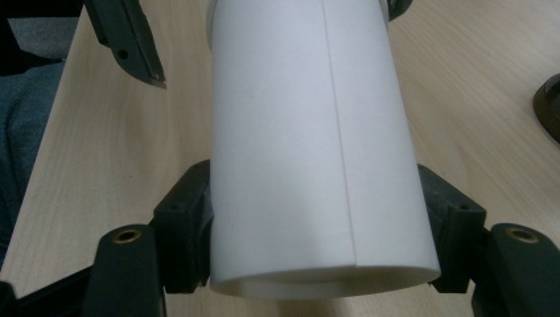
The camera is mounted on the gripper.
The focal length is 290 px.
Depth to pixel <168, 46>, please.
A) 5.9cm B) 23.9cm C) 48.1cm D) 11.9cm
B
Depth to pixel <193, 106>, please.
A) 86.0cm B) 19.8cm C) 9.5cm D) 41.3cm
B
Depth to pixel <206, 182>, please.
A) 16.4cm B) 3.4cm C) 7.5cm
C
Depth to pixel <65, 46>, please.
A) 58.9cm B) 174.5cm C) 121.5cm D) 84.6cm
C
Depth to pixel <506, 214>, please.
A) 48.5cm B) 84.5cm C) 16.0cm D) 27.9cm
C
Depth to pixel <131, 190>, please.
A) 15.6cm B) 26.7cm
A
